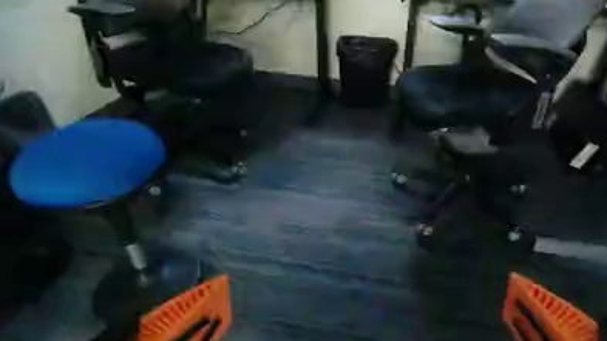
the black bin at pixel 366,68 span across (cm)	32.8
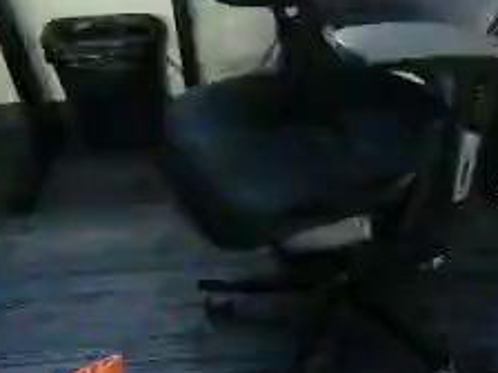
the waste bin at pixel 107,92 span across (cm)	34.1
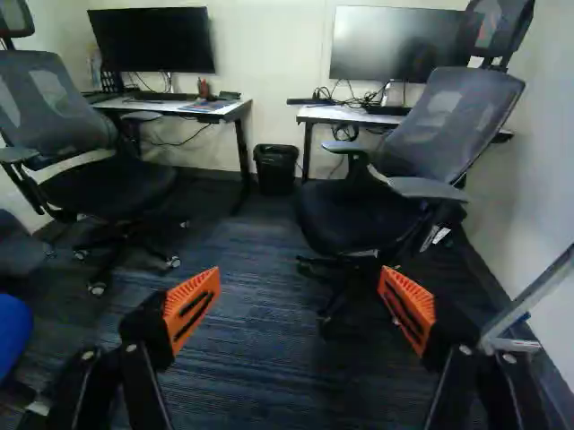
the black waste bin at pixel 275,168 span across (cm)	32.9
